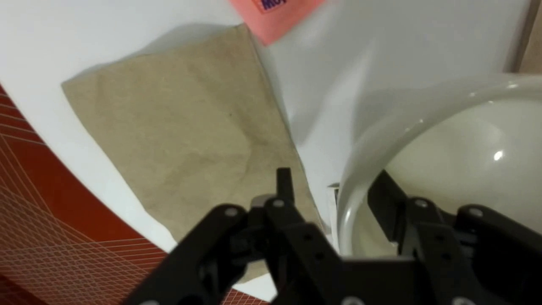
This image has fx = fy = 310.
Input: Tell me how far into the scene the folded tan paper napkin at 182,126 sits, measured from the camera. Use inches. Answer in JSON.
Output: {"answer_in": 6.8}
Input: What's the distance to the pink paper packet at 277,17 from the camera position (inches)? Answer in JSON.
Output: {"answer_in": 5.8}
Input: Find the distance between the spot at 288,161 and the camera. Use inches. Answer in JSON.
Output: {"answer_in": 7.5}
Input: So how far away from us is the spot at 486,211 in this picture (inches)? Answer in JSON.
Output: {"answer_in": 4.6}
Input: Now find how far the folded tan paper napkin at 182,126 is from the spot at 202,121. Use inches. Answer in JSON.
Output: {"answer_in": 0.5}
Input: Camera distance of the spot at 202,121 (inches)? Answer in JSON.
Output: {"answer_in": 6.8}
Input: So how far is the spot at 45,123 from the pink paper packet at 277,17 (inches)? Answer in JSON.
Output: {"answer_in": 5.2}
